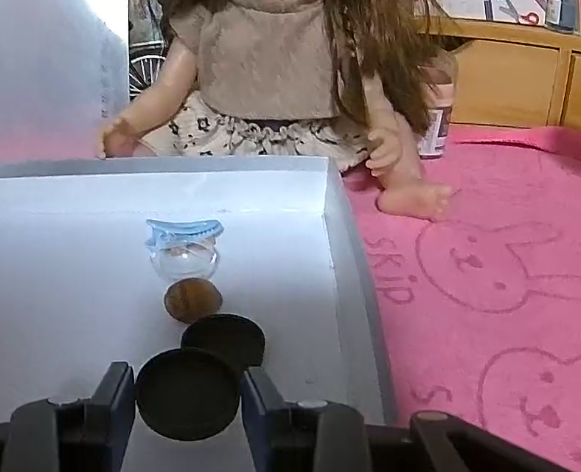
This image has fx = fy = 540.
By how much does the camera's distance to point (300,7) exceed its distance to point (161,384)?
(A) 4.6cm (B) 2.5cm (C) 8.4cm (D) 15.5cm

D

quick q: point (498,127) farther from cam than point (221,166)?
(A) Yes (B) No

A

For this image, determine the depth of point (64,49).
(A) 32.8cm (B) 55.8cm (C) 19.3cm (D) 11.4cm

A

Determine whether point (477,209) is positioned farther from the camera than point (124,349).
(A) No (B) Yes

B

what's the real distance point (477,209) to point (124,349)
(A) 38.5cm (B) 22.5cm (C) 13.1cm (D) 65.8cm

B

